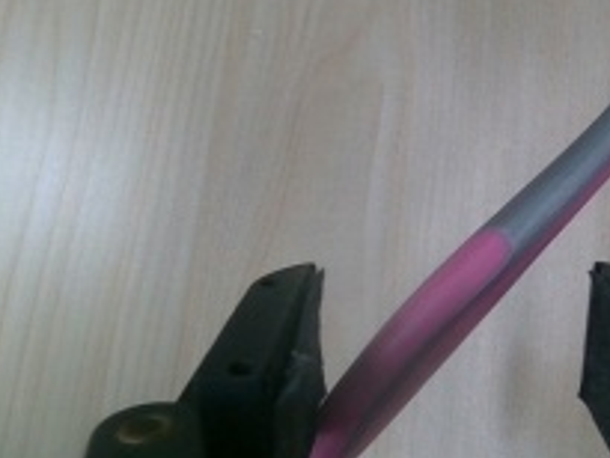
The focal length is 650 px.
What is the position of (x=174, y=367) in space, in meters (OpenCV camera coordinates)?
(-0.041, 0.044, 0.210)

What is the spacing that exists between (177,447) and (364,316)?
119 mm

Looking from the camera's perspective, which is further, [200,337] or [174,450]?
[200,337]

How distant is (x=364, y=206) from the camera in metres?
0.191

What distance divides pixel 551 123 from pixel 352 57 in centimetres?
6.7

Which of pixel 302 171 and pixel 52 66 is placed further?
pixel 52 66

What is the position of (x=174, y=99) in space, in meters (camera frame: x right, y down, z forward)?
(-0.044, -0.045, 0.237)

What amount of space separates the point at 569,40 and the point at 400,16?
2.09 inches

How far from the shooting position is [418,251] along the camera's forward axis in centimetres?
18.0

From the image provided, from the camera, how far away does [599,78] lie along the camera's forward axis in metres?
0.167

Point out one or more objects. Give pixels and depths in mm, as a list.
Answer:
- pink-grey toothbrush [507, 230]: 79 mm

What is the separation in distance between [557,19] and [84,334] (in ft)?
0.597

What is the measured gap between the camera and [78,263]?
24.0cm

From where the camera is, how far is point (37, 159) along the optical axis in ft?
0.863

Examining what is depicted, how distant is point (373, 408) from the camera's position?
0.272 ft

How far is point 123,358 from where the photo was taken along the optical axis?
221 millimetres

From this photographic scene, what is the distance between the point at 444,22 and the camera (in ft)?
0.634
